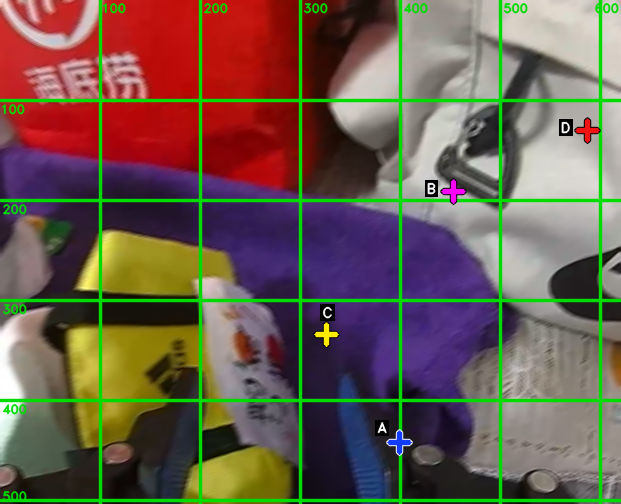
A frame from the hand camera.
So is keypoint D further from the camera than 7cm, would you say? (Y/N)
Y

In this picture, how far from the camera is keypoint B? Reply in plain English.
About 15.9cm from the camera.

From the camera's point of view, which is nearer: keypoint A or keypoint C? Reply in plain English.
keypoint A

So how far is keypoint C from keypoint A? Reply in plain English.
It comes to 8.8cm.

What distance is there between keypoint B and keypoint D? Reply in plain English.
It comes to 6.4cm.

